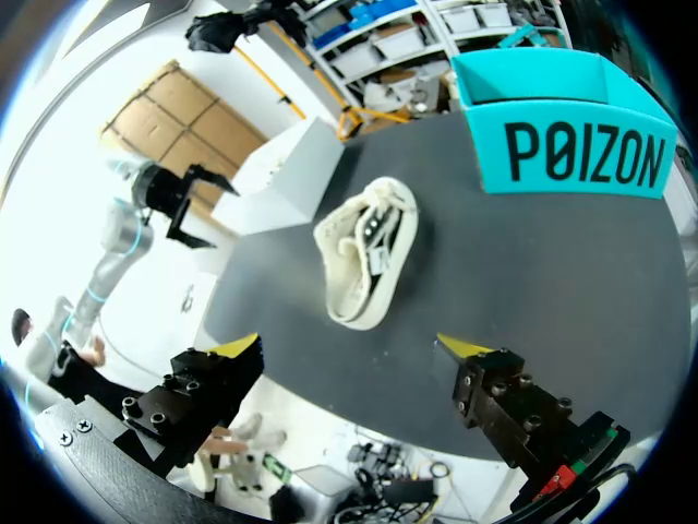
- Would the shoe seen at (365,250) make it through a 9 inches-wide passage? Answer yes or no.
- Yes.
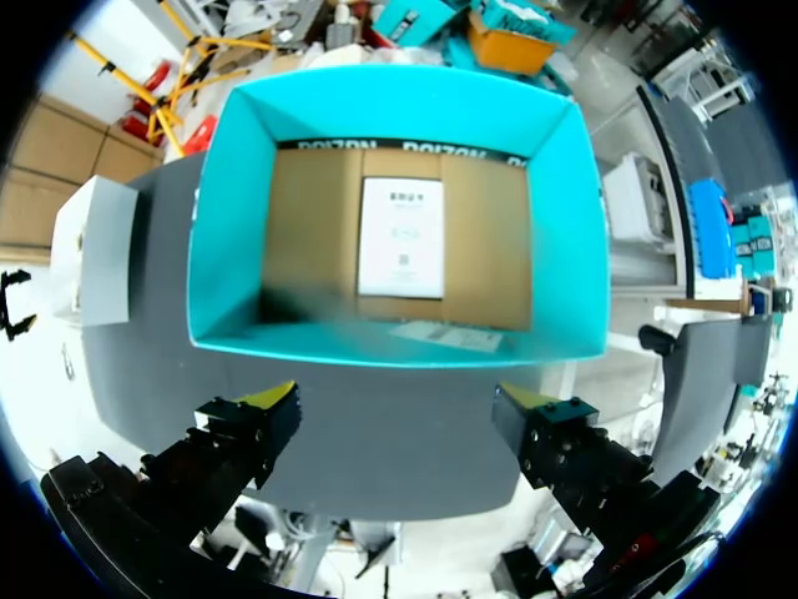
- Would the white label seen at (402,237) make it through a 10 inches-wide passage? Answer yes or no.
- Yes.
